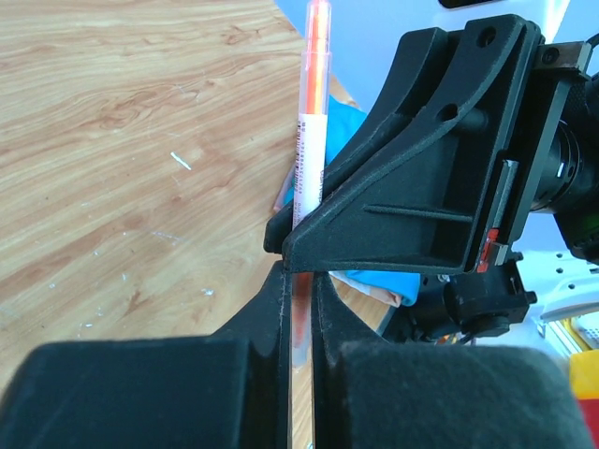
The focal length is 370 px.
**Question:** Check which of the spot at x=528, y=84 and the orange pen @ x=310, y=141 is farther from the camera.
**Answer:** spot at x=528, y=84

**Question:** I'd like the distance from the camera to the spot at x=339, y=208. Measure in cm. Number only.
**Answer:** 12.8

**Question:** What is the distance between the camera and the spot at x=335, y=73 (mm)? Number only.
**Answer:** 699

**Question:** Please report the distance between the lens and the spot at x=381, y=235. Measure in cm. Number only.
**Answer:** 14.2

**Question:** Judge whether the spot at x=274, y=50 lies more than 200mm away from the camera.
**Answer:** Yep

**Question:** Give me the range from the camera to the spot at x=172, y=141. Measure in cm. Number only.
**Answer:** 39.2

